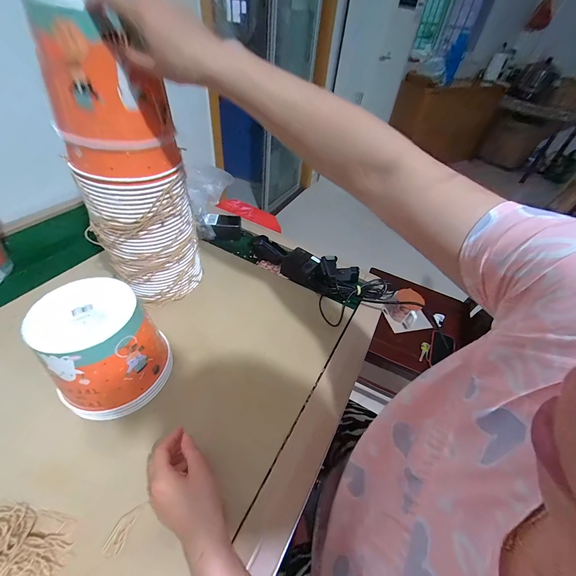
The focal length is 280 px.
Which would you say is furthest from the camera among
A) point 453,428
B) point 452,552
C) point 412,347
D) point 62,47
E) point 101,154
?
point 412,347

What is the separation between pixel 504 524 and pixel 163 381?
442 millimetres

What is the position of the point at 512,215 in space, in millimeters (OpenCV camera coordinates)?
(185, -59, 230)

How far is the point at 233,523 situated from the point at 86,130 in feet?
1.806

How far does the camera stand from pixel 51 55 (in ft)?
1.049

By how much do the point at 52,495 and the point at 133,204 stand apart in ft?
1.337

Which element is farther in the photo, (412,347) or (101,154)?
(412,347)

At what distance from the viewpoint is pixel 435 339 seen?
1.016 m

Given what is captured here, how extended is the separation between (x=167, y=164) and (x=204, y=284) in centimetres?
30.4

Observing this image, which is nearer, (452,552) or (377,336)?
(452,552)

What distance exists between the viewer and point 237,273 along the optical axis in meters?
0.696

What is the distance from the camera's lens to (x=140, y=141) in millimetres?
389

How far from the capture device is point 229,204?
3.860 ft

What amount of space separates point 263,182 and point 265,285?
1.839 metres

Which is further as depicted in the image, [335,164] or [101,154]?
[101,154]

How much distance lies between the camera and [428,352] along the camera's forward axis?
979 millimetres

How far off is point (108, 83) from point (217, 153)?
1.190m

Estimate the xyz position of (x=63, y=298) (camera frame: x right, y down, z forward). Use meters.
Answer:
(-0.311, 0.014, 0.388)

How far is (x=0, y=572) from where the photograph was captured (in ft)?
0.935

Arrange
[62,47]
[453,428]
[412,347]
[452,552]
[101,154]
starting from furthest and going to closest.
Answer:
[412,347], [101,154], [62,47], [453,428], [452,552]

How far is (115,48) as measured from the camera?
0.325m

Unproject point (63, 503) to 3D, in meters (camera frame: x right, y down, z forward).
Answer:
(-0.282, 0.271, 0.352)

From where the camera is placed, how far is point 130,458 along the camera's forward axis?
39.0cm
